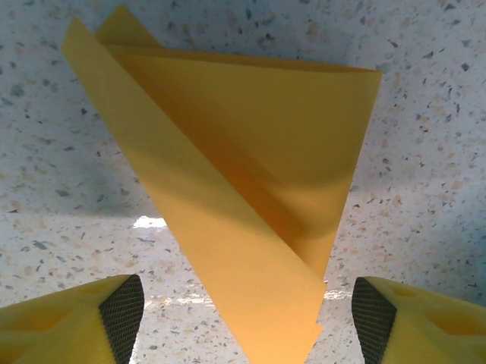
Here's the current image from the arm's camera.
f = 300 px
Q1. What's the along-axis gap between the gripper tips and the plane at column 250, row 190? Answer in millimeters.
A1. 23 mm

